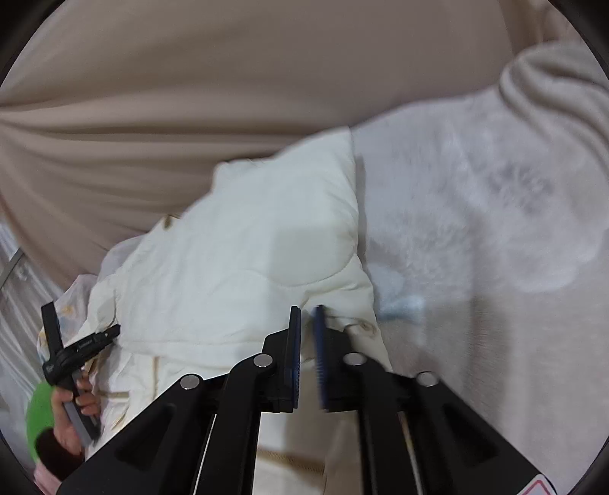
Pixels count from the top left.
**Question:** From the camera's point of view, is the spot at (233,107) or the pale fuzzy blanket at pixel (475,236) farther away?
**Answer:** the spot at (233,107)

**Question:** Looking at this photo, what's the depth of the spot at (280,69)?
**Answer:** 0.209 meters

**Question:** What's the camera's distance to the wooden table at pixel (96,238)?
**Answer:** There isn't a wooden table in this view.

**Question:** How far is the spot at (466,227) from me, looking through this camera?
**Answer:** 0.125 meters

